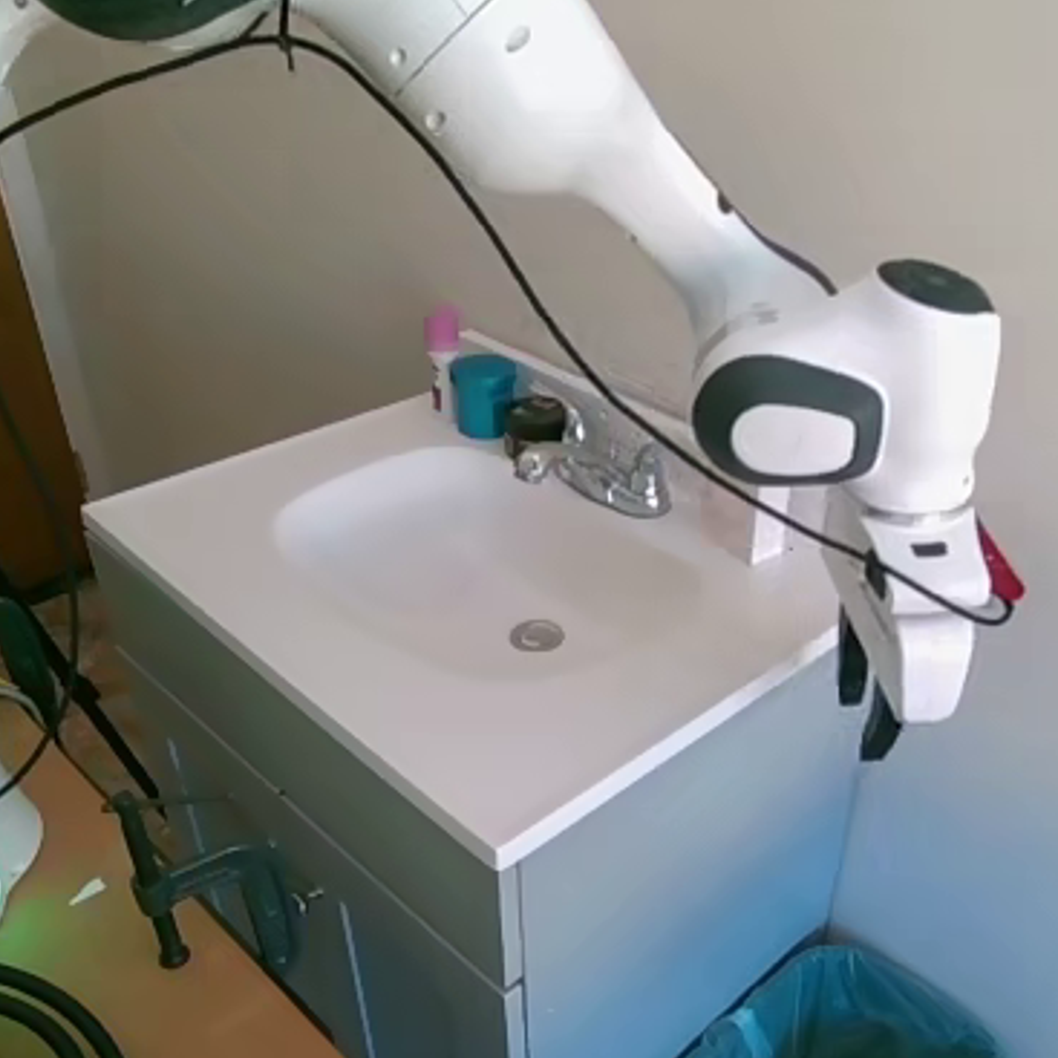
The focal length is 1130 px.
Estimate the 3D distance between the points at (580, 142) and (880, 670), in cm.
36.4
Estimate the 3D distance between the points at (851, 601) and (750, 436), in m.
0.189
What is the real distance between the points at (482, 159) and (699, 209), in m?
0.169
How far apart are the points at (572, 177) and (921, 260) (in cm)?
20.1
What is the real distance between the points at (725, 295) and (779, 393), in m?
0.118
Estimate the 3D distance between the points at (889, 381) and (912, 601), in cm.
12.6
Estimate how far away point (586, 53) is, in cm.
53.4
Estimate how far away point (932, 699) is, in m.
0.690
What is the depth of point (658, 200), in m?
0.669
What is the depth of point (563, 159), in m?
0.566
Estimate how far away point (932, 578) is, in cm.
66.0
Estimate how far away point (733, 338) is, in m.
0.643
